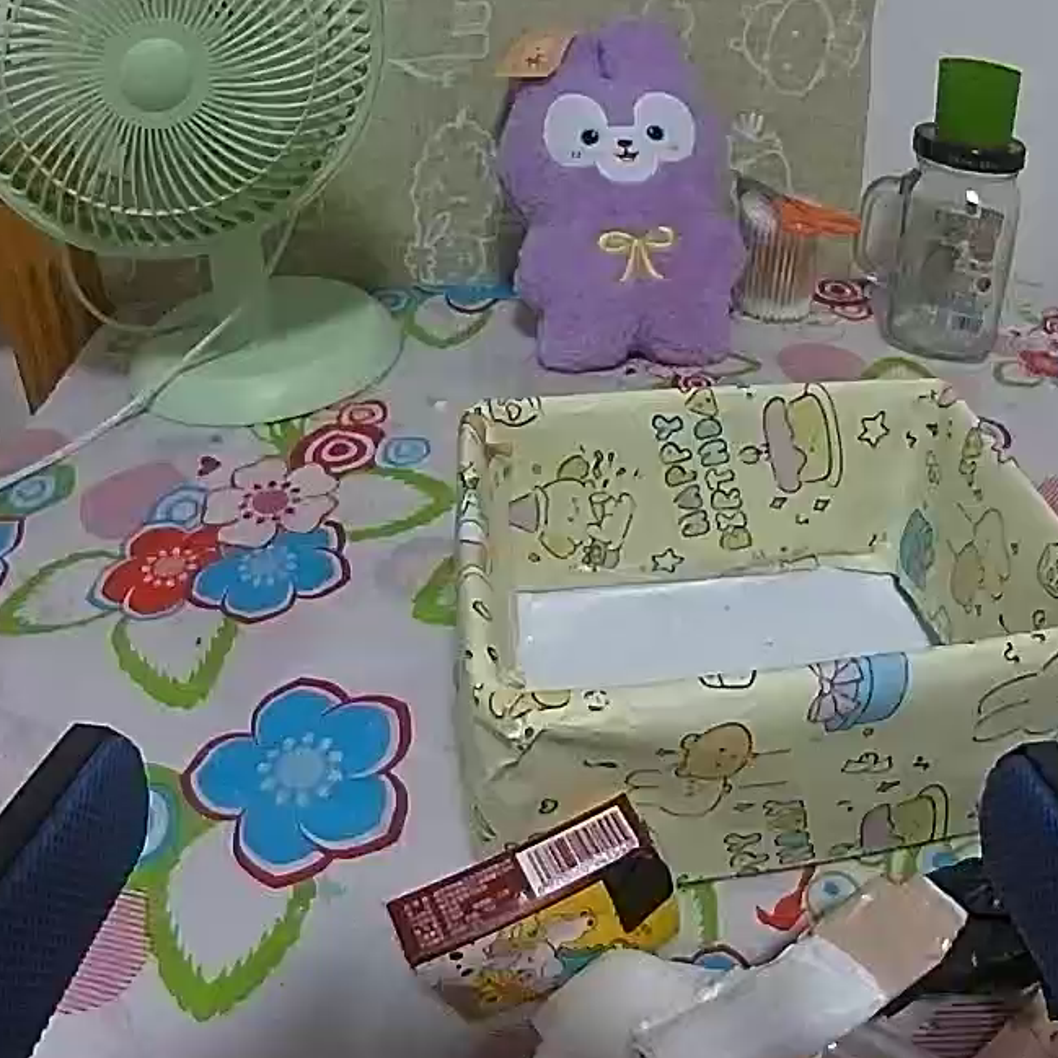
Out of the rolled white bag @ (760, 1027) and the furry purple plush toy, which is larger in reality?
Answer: the furry purple plush toy
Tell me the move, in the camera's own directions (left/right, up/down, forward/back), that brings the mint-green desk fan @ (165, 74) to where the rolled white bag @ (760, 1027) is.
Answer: right by 22.5 centimetres, down by 30.9 centimetres, back by 18.3 centimetres
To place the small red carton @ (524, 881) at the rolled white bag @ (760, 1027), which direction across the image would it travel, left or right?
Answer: right
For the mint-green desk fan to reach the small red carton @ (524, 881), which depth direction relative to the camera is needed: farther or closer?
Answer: closer
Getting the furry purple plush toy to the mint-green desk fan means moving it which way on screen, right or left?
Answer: left
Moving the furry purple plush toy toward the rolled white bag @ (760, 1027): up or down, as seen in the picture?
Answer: down
